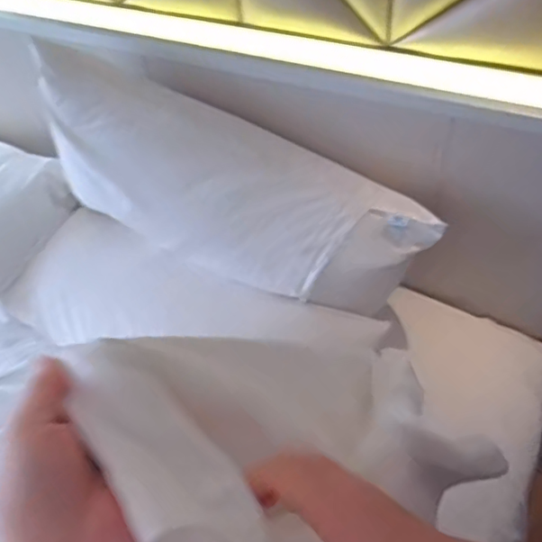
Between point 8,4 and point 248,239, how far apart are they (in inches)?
32.05

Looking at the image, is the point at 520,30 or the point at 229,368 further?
the point at 520,30

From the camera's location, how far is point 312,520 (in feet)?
1.022

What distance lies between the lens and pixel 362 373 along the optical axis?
0.669 meters

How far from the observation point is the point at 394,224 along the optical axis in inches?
35.85

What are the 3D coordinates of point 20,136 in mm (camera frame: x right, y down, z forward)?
(-675, -362, 1502)

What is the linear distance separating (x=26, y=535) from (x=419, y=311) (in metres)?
0.999

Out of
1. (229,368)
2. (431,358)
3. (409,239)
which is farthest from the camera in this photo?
(431,358)

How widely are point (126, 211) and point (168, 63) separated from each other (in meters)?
0.303

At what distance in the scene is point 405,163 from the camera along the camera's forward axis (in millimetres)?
1044

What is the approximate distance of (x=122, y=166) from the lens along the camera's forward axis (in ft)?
3.070

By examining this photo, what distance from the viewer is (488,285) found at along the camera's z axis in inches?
46.84

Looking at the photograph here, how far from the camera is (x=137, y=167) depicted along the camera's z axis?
3.025 ft

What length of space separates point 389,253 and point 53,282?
636 millimetres

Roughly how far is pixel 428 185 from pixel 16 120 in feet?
3.426

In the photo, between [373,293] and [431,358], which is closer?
[373,293]

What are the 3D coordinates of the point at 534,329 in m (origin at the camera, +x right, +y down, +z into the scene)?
(0.570, 0.126, 1.208)

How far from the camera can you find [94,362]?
30.3 cm

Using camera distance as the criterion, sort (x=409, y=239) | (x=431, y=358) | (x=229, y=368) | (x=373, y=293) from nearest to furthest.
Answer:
(x=229, y=368) → (x=409, y=239) → (x=373, y=293) → (x=431, y=358)

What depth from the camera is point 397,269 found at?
1.009 meters

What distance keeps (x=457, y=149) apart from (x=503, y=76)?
131mm

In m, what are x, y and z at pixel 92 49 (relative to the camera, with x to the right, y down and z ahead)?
(-0.357, -0.441, 1.113)
